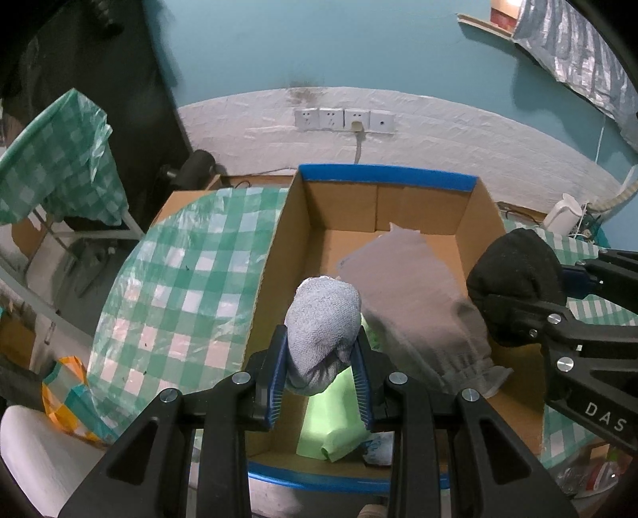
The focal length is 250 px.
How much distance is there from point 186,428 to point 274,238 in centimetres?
17.1

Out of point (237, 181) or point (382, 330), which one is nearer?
point (382, 330)

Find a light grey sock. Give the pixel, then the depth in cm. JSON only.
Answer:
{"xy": [324, 319], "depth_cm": 10.3}

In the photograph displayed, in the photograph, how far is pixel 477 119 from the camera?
57.9 cm

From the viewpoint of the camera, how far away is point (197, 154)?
0.83 m

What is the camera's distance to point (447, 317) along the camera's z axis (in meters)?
0.19

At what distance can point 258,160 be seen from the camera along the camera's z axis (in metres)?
0.92

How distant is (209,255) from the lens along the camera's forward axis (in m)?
0.36

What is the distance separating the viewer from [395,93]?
59.8 cm

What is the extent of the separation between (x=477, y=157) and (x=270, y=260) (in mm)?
902

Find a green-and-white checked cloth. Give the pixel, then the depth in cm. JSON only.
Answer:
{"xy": [176, 287], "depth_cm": 32.8}

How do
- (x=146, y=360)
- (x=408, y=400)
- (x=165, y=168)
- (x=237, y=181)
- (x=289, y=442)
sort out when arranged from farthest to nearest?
(x=237, y=181) → (x=165, y=168) → (x=146, y=360) → (x=289, y=442) → (x=408, y=400)

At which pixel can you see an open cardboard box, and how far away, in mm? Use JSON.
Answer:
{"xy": [471, 223], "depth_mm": 268}

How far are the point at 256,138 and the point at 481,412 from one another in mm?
1000

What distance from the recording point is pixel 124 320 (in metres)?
0.29

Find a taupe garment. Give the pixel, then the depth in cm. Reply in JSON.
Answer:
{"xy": [415, 287], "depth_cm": 22.4}

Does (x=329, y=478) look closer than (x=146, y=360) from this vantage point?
Yes

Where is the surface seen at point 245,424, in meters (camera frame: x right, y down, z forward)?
(-0.023, 0.050, 0.065)

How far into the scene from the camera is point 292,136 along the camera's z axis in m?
0.81

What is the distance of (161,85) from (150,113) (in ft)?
0.44

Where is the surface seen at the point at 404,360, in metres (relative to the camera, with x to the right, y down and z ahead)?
(0.077, 0.080, 0.196)
